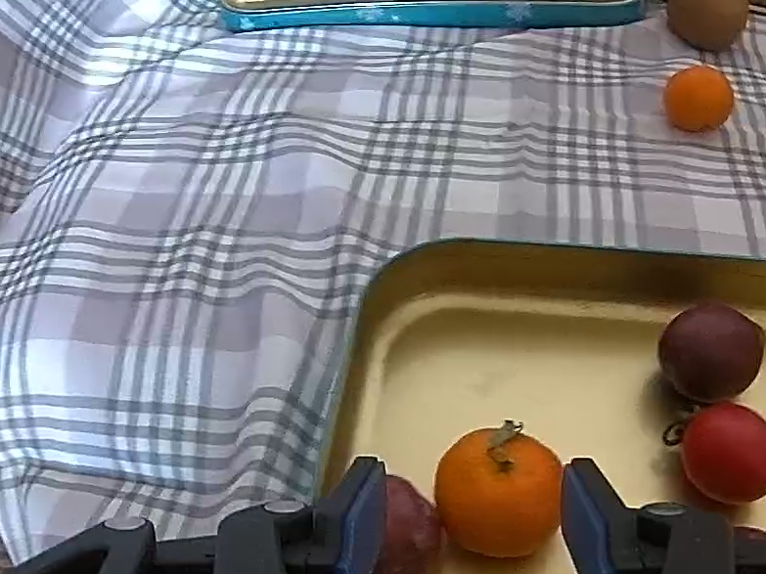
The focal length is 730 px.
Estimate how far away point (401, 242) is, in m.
0.336
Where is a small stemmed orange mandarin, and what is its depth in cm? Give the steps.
Pixel: (500, 492)
Endpoints: (493, 559), (501, 425)
Apparent span = sqrt((501 - 493)**2 + (559 - 425)**2) = 134 px
Actual span ~ 4.3 cm
Depth = focal length * actual span / apparent span = 730 * 4.3 / 134 = 23.4 cm
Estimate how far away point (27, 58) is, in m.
0.382
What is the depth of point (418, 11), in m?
0.458
